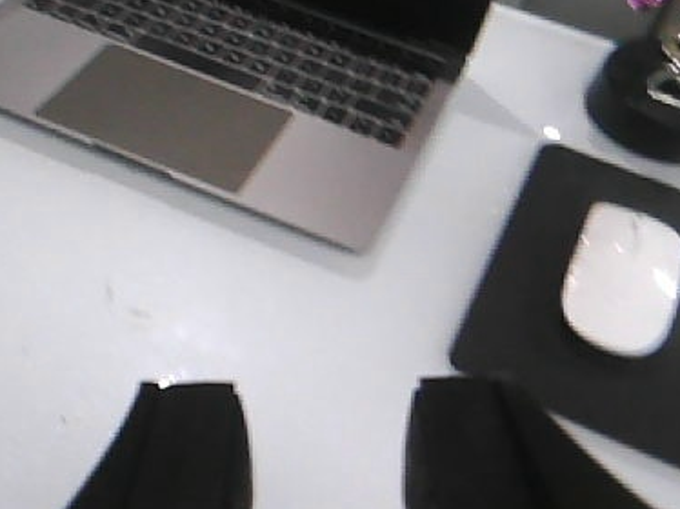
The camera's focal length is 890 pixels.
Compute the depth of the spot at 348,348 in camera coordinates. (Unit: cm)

The camera is 47.1 centimeters from the spot at 348,348.

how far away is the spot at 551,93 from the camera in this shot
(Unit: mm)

The depth is 640 millimeters.

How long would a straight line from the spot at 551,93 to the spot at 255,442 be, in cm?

They're about 35.0 centimeters apart.

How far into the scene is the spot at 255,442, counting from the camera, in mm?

About 428 millimeters.

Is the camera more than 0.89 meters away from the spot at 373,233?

nope

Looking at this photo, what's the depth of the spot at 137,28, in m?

Its depth is about 0.594 meters.

